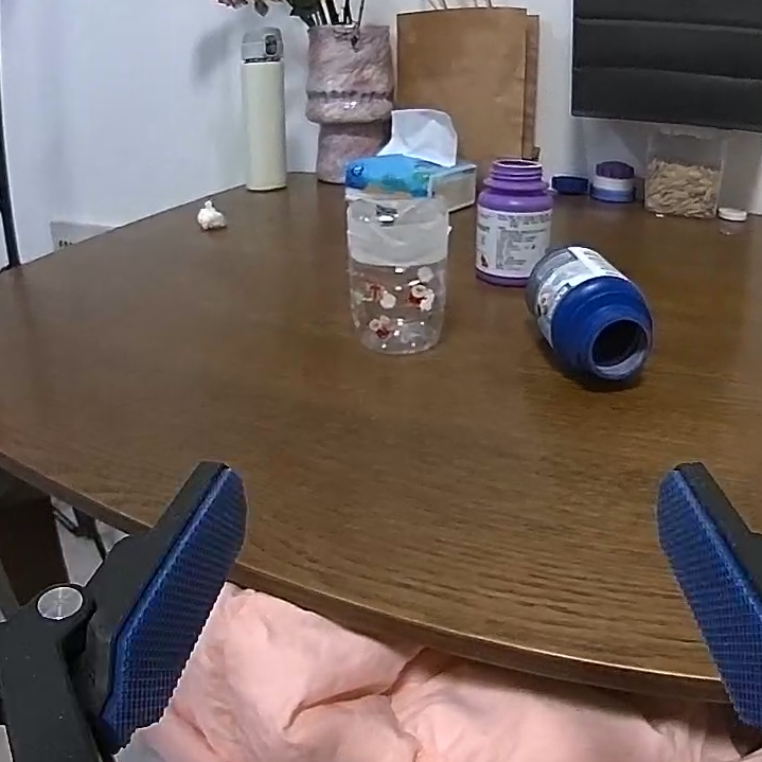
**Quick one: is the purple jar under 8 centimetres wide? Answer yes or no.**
yes

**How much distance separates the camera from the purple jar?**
51.6 centimetres

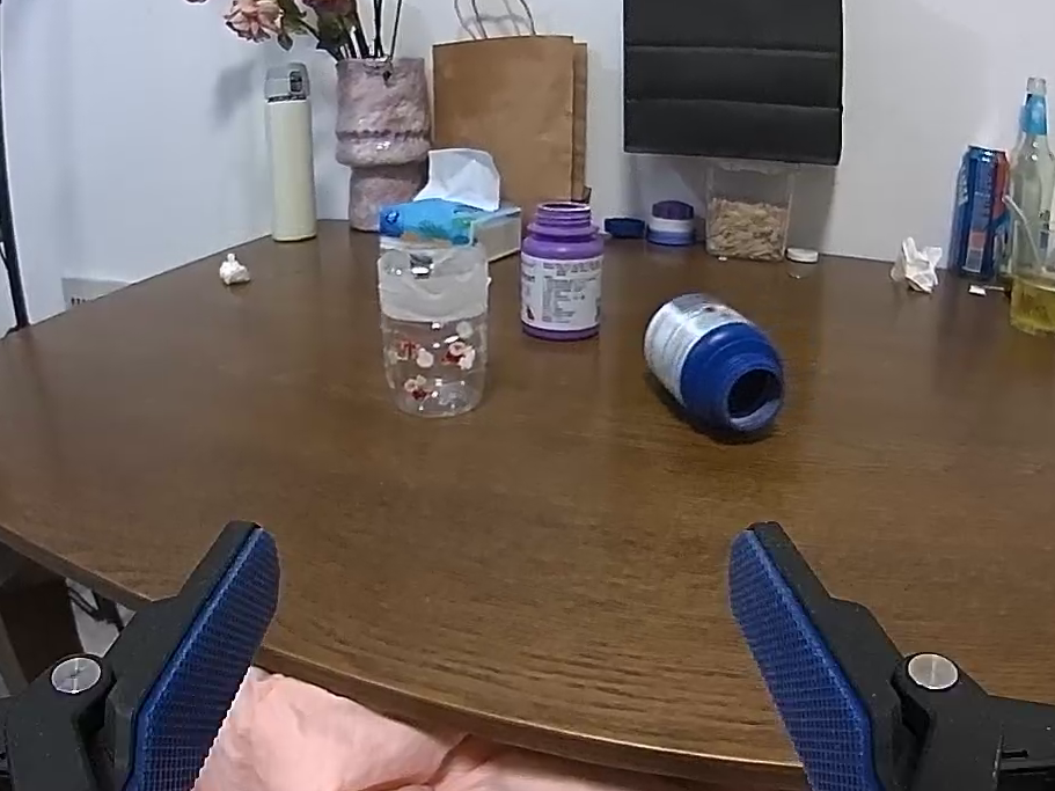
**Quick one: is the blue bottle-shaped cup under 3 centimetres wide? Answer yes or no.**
no

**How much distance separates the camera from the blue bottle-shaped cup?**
37.2 centimetres

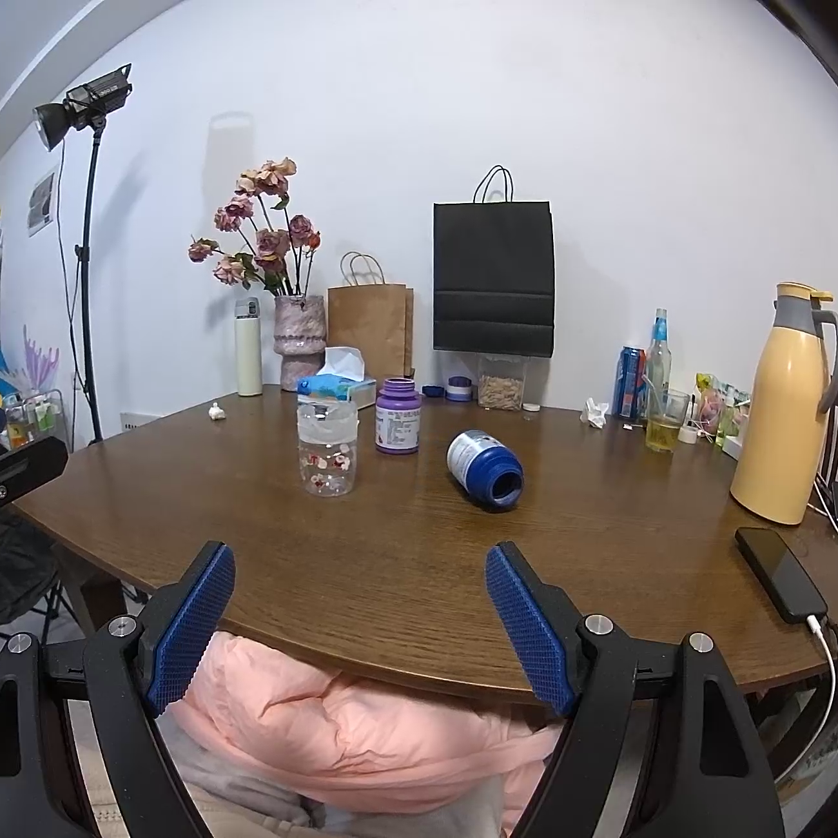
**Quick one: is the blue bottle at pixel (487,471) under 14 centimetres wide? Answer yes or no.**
yes

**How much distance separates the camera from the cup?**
39.8 centimetres

